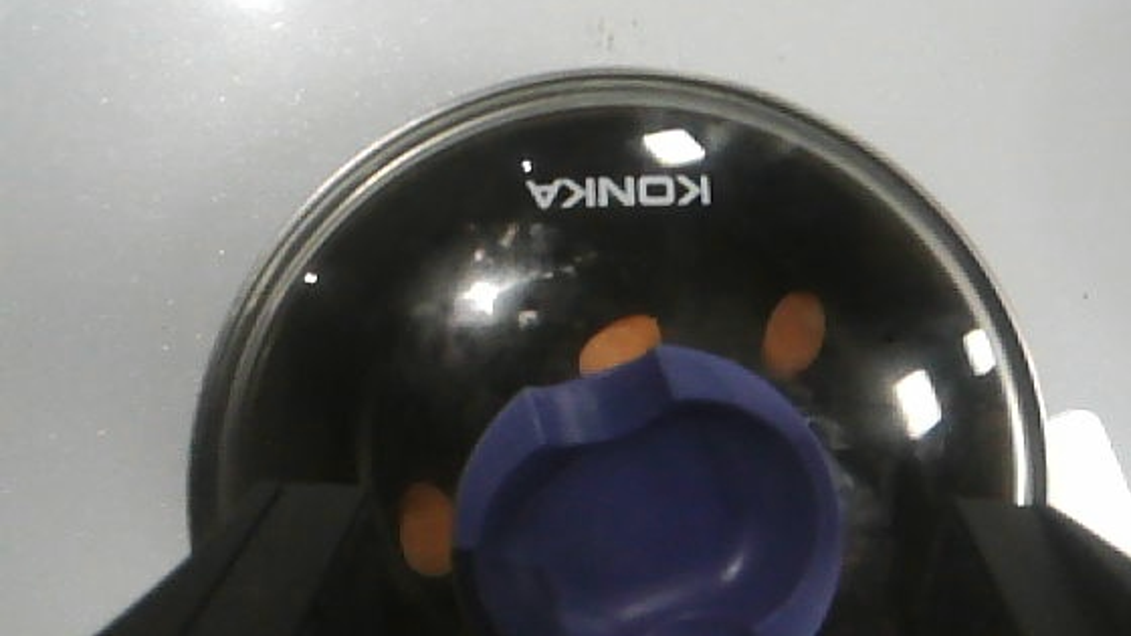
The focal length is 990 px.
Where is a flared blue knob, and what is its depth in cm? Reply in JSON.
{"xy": [649, 534], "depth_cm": 15.5}
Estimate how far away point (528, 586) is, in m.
0.154
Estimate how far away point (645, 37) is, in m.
0.294
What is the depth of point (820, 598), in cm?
15.4
